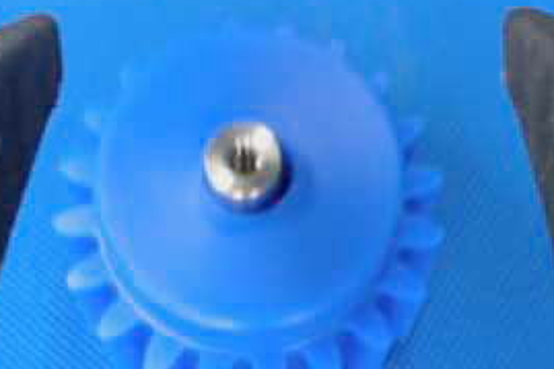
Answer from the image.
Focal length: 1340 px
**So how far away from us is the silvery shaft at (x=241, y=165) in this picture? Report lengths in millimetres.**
204 millimetres.

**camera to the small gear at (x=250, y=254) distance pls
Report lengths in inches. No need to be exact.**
8 inches.

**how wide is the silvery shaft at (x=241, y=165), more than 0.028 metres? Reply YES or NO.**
NO.

